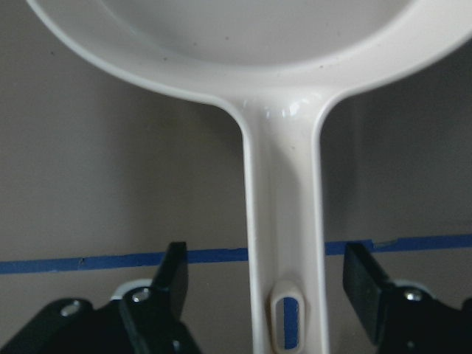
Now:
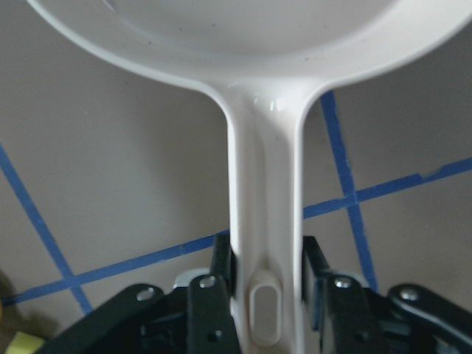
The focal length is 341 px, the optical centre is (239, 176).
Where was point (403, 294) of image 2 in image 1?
on the gripper
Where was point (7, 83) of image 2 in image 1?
out of view
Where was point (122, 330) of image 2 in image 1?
on the gripper
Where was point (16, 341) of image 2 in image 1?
out of view
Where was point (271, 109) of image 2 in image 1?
moved
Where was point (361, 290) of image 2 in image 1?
on the gripper
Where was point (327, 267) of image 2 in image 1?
on the gripper
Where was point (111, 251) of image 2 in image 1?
out of view
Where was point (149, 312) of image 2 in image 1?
on the gripper
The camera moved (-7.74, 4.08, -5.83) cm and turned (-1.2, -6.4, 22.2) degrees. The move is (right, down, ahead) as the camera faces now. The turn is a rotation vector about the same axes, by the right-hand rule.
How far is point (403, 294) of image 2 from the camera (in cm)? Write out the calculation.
In image 1: it moves with the camera, so can't triangulate
Estimated depth ~ 10.2 cm
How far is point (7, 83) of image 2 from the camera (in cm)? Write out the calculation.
In image 1: out of view, so can't triangulate
Estimated depth ~ 25.0 cm
